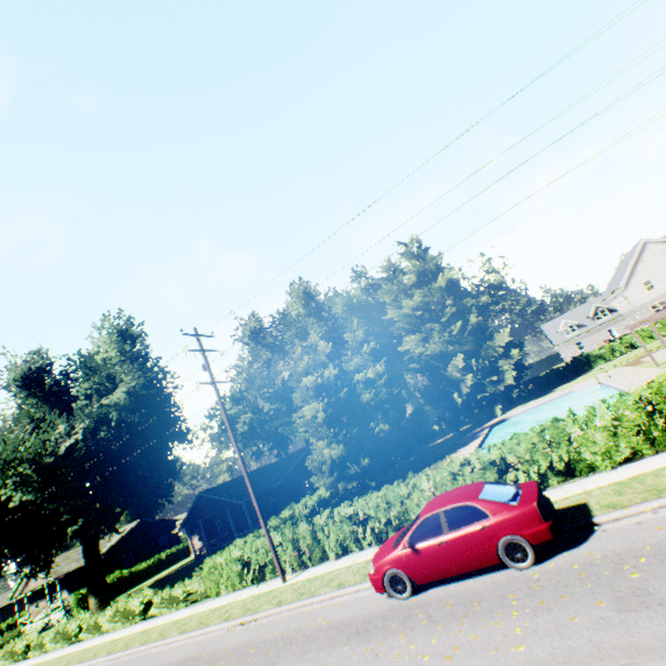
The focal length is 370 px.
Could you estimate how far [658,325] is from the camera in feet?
142

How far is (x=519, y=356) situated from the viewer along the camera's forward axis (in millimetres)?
41459

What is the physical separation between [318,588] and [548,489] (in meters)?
8.11

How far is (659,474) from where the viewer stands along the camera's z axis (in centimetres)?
923

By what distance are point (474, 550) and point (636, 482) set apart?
15.1ft

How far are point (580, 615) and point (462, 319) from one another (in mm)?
44198

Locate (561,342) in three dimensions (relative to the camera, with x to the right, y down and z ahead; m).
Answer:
(38.93, 1.79, 64.15)

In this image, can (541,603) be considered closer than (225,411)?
Yes

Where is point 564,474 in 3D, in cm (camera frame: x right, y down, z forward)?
(782, 482, 1274)

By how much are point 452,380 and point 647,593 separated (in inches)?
1565

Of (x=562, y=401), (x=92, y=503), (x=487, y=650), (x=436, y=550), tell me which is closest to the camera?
(x=487, y=650)

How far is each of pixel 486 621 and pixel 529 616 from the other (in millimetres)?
806

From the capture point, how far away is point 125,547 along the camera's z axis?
45.7 metres

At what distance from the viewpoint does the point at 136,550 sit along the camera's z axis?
46619 millimetres

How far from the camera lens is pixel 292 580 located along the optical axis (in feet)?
48.4

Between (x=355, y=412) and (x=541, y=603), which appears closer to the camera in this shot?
(x=541, y=603)

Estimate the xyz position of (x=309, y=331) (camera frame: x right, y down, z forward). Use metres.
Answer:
(-3.07, -0.14, 47.14)

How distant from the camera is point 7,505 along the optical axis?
28.5 metres

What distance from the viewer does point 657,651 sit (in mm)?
4693

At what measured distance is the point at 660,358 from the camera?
28656 millimetres

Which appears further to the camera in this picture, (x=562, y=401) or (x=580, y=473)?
(x=562, y=401)

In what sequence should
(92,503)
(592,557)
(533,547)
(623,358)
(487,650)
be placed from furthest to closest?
1. (623,358)
2. (92,503)
3. (533,547)
4. (592,557)
5. (487,650)

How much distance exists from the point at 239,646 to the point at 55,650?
76.0ft
